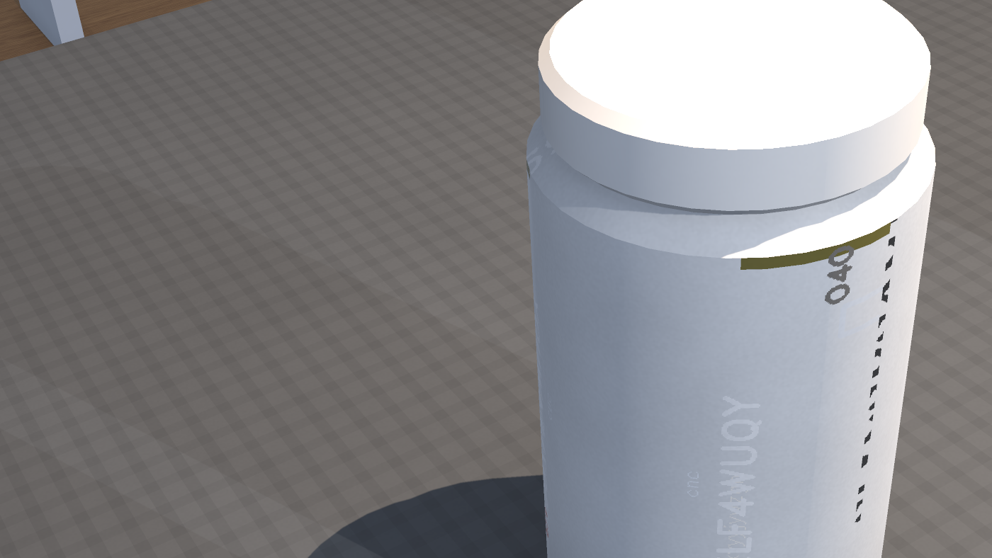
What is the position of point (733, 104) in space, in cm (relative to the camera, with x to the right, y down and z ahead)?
(3.7, -2.7, 22.5)

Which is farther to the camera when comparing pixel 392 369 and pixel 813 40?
pixel 392 369

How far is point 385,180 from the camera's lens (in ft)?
1.514

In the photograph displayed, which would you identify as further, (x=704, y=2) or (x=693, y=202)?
(x=704, y=2)

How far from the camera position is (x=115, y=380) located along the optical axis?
0.386m

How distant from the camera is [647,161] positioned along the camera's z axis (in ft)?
0.735

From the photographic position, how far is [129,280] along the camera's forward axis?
0.424m

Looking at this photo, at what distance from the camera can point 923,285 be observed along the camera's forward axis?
39.9 centimetres

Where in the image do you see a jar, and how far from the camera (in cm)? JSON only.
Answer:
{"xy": [725, 273], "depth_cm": 22.8}

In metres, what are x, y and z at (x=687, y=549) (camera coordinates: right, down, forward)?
(0.035, 0.050, 0.265)

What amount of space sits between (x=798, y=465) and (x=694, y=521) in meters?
0.022

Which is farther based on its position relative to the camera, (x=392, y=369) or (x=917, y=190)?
(x=392, y=369)

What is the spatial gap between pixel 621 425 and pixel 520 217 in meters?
0.190

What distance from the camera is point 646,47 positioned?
0.243m

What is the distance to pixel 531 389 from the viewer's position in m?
0.373

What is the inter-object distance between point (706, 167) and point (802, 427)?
0.055 m

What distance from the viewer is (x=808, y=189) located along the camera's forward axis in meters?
0.223
